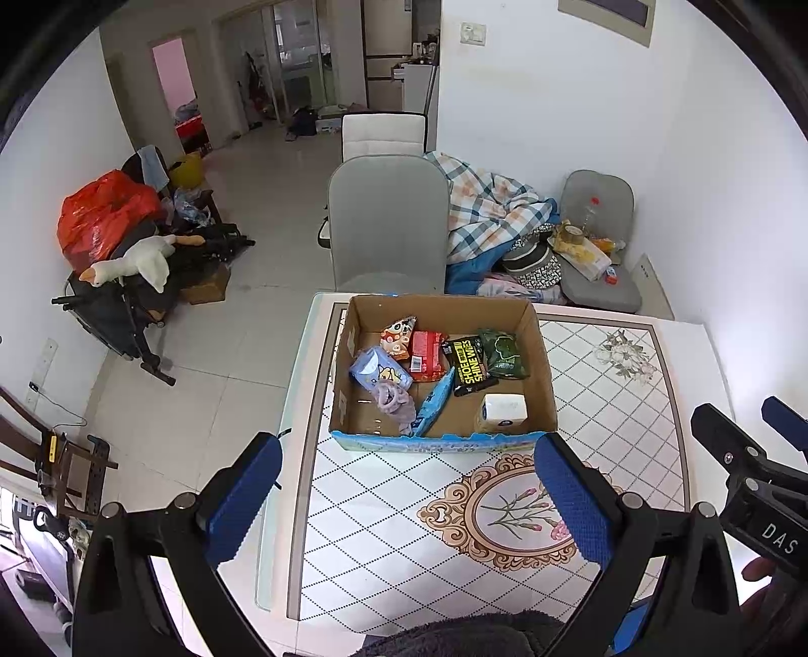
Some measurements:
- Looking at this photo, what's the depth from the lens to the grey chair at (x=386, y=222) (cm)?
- It's roughly 94.4 centimeters from the lens.
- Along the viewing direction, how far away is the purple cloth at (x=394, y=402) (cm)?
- Roughly 44.1 centimeters from the viewpoint.
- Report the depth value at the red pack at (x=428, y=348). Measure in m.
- It's 0.573 meters away.
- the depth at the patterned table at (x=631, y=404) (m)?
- Its depth is about 0.540 meters.
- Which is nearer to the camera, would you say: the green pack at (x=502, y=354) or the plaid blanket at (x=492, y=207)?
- The green pack.
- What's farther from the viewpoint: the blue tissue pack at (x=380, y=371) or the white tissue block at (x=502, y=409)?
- It's the blue tissue pack.
